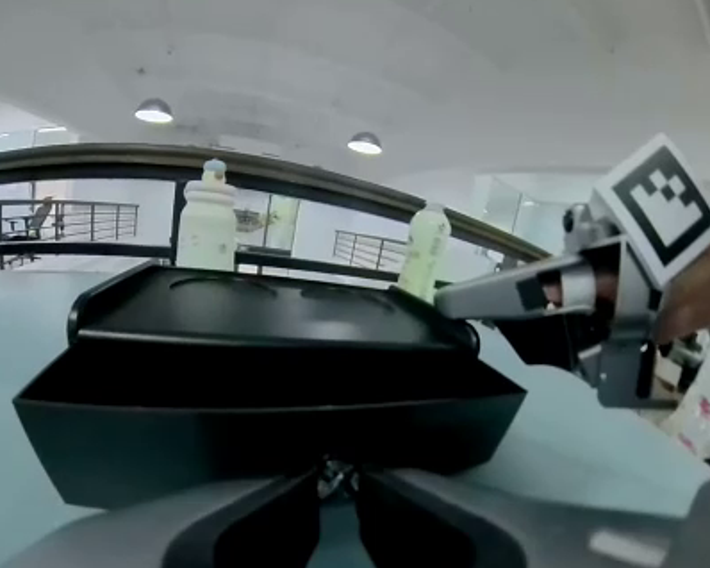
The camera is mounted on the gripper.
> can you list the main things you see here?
two bottles, black container, gripper, railing, ceiling lamps
> What distance separates the point @ (273, 413) from pixel (539, 297), in centimeters?
15.9 centimetres
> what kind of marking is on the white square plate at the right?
a black and white square fiducial-style pattern
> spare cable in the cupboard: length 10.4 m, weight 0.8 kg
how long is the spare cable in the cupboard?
10.4 m
> More than 820 centimetres between the camera and pixel (364, 147)?
nope
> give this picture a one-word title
workspace
